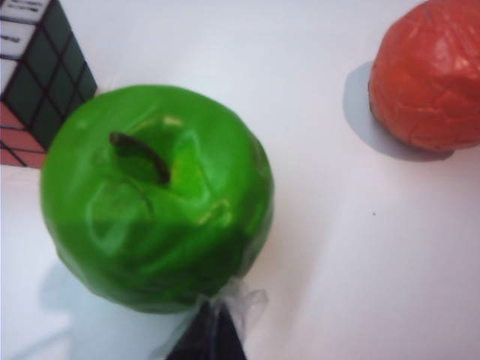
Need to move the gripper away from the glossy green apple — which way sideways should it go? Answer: right
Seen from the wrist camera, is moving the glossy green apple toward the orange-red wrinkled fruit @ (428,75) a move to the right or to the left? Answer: right
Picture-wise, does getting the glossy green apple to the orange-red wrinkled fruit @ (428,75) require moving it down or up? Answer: up
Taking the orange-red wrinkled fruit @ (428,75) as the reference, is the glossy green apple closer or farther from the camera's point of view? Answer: closer
